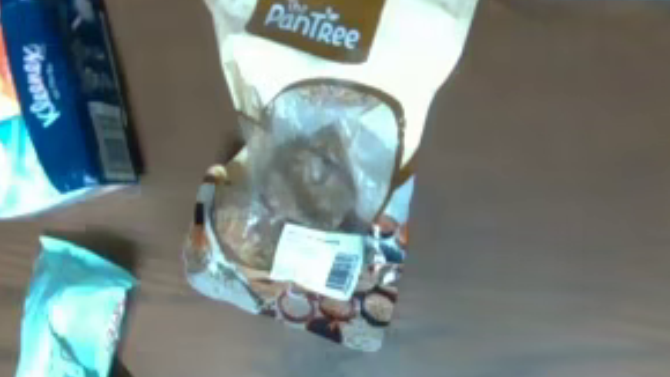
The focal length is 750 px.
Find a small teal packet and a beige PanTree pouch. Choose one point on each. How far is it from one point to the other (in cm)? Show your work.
Small teal packet: at (82, 285), depth ≈ 42.4 cm
Beige PanTree pouch: at (343, 17), depth ≈ 39.0 cm
Offset across the image ≈ 20.5 cm
Depth offset = 42.4 − 39.0 = 3.4 cm
Straight-line distance = √(offset across the image² + depth offset²) = √(20.5² + 3.4²) = 20.8 cm
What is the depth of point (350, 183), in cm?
42.2
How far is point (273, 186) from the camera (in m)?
0.410
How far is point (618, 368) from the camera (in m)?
0.413
